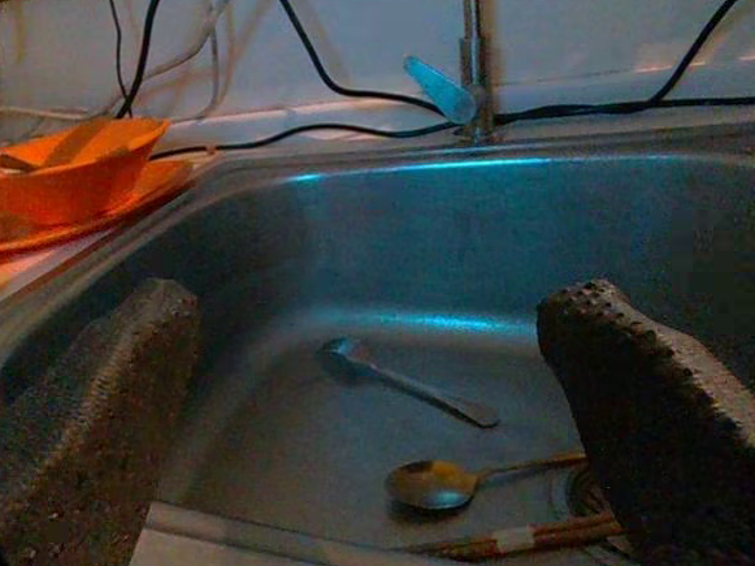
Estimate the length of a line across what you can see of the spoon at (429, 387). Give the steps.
Physical span ≈ 17.7 cm
Edges: (323, 346), (496, 413)
Apparent span = sqrt((496 - 323)^2 + (413 - 346)^2) = 186 px
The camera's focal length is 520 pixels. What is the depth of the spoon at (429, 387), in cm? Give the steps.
Depth = focal length * physical span / apparent span = 520 * 17.7 / 186 = 49.5 cm
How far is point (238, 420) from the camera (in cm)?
46.5
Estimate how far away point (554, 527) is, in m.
0.325
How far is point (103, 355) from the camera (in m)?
0.071
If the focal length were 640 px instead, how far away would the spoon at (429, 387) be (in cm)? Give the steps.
Depth = focal length * physical span / apparent span = 640 * 17.7 / 186 = 60.9 cm
